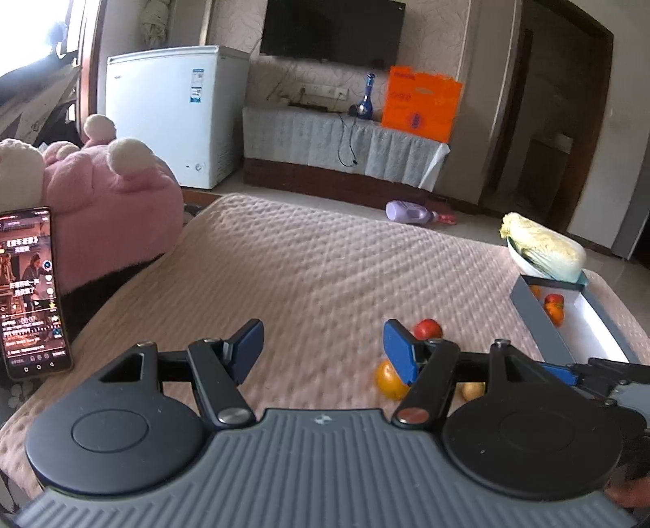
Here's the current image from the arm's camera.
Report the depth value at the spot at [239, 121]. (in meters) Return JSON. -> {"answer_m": 1.87}
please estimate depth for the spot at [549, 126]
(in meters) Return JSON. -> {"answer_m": 2.63}
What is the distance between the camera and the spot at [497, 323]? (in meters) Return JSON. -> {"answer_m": 0.36}
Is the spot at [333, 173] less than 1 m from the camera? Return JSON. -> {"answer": false}
